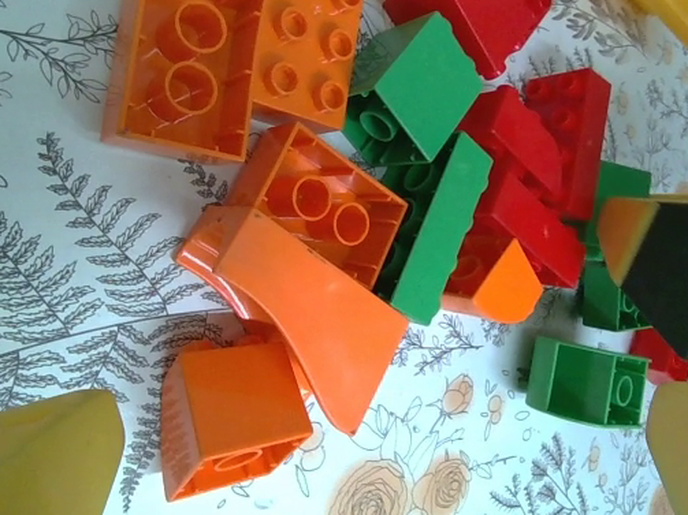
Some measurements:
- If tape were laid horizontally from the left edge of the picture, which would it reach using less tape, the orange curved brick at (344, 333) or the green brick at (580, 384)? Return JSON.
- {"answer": "the orange curved brick"}
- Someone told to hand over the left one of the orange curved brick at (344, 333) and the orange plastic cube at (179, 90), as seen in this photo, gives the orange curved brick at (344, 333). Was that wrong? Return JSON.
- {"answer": "yes"}
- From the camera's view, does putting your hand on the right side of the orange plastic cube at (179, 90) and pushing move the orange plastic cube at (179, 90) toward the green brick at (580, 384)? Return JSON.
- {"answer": "no"}
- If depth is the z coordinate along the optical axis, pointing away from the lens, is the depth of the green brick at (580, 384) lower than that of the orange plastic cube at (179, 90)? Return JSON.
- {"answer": "no"}
